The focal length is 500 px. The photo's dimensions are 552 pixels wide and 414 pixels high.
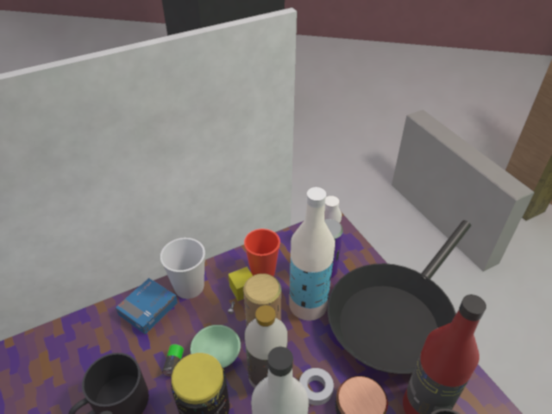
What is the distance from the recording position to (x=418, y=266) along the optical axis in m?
2.191

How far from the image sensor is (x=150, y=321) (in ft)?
3.088

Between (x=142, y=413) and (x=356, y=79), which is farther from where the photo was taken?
(x=356, y=79)

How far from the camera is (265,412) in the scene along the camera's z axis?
2.081 ft

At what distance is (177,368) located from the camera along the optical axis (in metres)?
0.768

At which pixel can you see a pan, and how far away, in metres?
(391, 310), 0.981 metres

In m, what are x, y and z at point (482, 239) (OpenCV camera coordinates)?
(0.871, 0.136, 2.097)

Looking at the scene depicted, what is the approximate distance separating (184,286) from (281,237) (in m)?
0.262

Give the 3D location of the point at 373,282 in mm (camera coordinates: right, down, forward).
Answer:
(201, 155, 1019)

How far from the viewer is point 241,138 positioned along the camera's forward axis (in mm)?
1227

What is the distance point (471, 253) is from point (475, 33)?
2.064 m

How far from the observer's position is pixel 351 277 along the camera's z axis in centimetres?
99.8

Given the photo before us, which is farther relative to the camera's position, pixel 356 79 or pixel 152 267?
pixel 356 79

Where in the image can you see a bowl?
(217,343)

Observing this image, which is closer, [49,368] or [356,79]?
[49,368]

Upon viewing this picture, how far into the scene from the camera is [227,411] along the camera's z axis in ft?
2.690

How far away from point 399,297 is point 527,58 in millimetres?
3219

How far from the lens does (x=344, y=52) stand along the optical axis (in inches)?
142.05

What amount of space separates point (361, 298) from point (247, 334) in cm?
30.6
